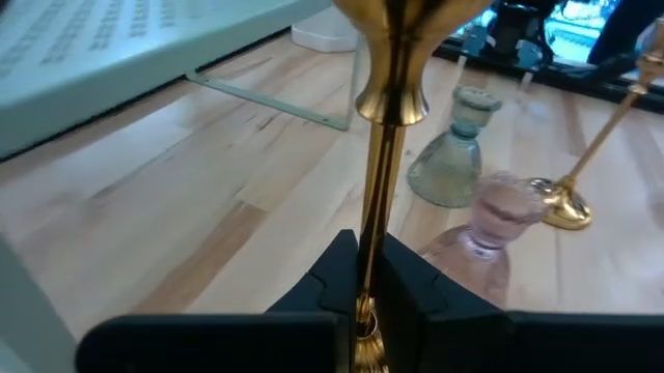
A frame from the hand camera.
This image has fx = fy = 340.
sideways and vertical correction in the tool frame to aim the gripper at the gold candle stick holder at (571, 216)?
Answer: 20 centimetres to the right / 7 centimetres down
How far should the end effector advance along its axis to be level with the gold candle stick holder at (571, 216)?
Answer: ~18 centimetres
